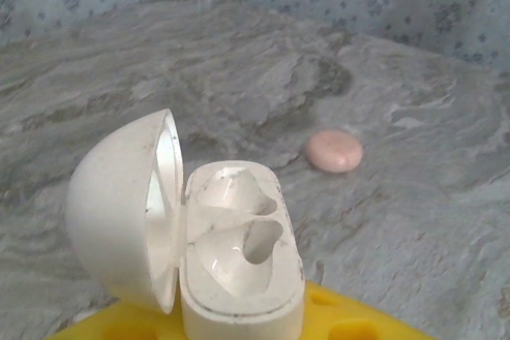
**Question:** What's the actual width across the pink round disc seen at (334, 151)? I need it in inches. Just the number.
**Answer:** 2.0

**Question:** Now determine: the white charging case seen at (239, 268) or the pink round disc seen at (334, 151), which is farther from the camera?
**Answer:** pink round disc

